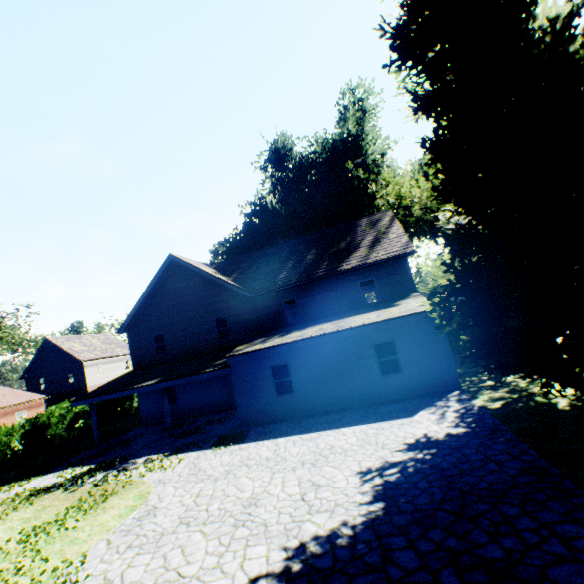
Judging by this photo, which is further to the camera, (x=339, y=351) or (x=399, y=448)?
(x=339, y=351)

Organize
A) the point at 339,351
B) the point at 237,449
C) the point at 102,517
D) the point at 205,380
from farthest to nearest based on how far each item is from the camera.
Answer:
the point at 205,380 > the point at 339,351 > the point at 237,449 > the point at 102,517

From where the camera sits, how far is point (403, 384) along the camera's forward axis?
13.8 m

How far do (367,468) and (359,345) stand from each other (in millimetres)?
6855

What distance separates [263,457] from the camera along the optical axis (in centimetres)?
1040

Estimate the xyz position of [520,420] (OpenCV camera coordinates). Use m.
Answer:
(6.32, 3.55, 8.67)

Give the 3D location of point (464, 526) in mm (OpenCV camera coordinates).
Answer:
(2820, 3848, 5085)

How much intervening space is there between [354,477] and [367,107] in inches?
1365

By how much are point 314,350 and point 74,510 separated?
10.2 metres

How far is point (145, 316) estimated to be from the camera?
23.2 meters

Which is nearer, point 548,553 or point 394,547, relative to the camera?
point 548,553

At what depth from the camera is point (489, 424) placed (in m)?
8.86

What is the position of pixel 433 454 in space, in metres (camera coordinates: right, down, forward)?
(3.55, 4.08, 7.86)

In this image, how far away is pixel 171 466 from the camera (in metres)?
11.7

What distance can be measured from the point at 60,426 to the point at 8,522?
17092 mm

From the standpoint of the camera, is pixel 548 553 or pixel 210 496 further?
pixel 210 496

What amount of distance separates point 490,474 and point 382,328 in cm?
804

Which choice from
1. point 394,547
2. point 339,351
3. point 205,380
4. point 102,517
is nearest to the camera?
point 394,547

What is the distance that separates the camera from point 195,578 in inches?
209

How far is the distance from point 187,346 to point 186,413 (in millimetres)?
4583

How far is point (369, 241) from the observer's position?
21382 millimetres

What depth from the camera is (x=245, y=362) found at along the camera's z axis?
51.4ft

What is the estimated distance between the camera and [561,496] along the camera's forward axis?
17.3ft
